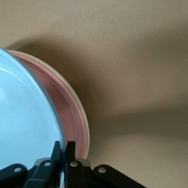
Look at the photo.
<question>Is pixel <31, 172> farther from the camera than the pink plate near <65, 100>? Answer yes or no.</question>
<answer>no</answer>
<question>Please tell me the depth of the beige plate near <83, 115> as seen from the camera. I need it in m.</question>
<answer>0.176 meters</answer>
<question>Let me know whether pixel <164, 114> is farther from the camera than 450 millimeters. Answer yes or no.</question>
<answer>no</answer>
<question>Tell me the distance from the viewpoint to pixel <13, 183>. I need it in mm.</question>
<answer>99 millimeters</answer>
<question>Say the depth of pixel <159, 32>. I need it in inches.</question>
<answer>6.6 inches</answer>
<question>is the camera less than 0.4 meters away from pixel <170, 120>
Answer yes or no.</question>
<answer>yes</answer>
